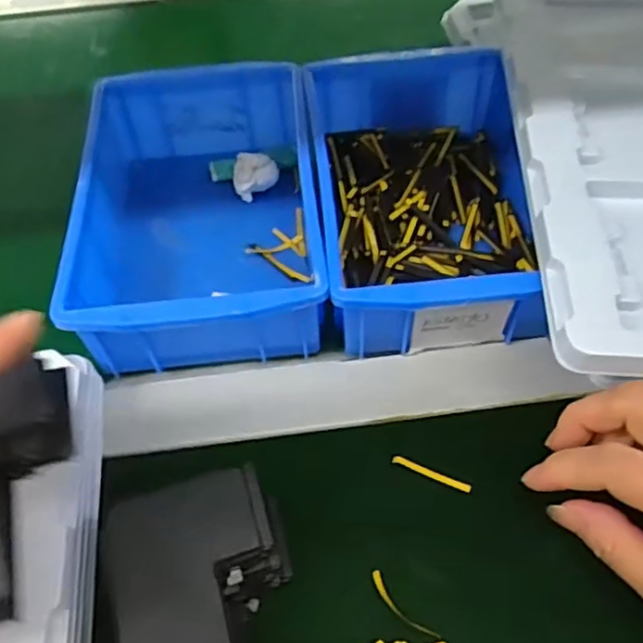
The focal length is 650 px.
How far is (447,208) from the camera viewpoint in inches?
16.49

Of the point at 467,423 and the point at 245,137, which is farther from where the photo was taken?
the point at 245,137

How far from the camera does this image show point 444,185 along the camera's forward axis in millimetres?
429

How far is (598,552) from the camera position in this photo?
10.70 inches

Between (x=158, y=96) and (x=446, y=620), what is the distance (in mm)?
362

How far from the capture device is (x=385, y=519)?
304 mm

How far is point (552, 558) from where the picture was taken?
0.920 ft

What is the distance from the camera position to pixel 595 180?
329 mm

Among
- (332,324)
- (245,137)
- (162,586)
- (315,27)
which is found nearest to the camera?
(162,586)

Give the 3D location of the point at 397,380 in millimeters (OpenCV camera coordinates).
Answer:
(42, 32, 355)

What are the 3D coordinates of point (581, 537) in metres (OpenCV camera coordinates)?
(0.111, 0.092, 0.277)

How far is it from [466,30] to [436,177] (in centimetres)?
16.0

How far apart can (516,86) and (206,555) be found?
311 mm

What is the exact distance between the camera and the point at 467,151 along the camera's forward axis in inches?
17.77

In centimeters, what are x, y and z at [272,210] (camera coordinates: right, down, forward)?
(-3.2, -7.3, 42.9)

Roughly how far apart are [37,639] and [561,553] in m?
0.218

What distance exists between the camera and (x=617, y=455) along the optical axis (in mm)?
250

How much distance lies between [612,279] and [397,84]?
0.716 ft

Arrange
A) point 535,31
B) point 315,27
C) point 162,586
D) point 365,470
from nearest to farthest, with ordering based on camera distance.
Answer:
point 162,586 < point 365,470 < point 535,31 < point 315,27

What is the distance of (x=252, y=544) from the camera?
26.7cm

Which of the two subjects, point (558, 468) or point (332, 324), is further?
point (332, 324)

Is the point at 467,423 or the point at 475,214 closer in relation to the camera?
the point at 467,423

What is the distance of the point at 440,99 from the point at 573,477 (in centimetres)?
28.6
